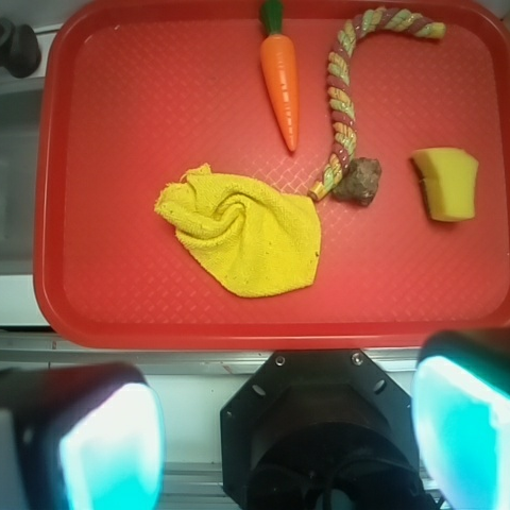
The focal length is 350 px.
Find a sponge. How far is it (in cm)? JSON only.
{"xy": [448, 183], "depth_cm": 25.9}
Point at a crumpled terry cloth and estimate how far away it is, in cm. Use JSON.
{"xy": [248, 232], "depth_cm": 26.7}
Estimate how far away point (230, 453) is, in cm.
25.6
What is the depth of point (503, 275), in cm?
28.7
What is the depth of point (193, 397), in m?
0.27
